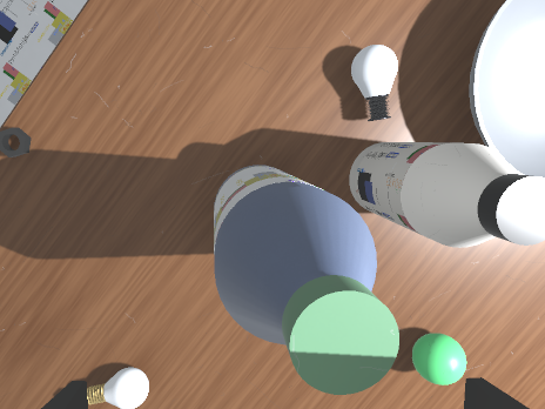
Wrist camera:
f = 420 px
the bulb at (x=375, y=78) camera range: 30.0 cm
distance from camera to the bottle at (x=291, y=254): 14.4 cm
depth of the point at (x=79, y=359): 33.1 cm
